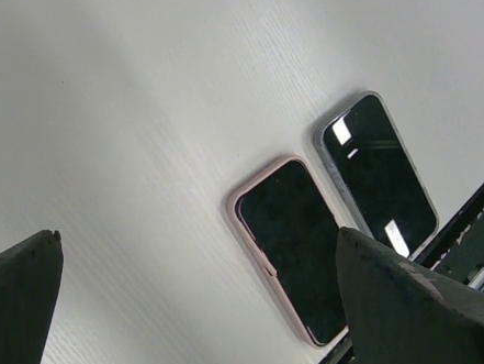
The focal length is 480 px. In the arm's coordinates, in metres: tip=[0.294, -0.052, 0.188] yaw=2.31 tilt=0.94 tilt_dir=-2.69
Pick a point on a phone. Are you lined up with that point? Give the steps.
Phone: pixel (358, 144)
Spot straight below the gripper: (101, 208)
Gap right in the picture ≈ 0.211 m
Gap up in the picture ≈ 0.049 m
Picture right, in the arm's axes = (cos(yaw), sin(yaw)) = (cos(2.31), sin(2.31)) = (-0.674, 0.739)
Picture up, in the arm's axes = (-sin(yaw), cos(yaw)) = (-0.739, -0.674)
Move = gap right × picture right + gap up × picture up = 0.211 × (-0.674, 0.739) + 0.049 × (-0.739, -0.674) = (-0.178, 0.123) m
Target = tip + move = (0.294, -0.052) + (-0.178, 0.123) = (0.116, 0.071) m
Distance to move = √((-0.178)² + 0.123²) = 0.216 m
Lined up (within 0.02 m)? 0.216 ≥ 0.02, so no
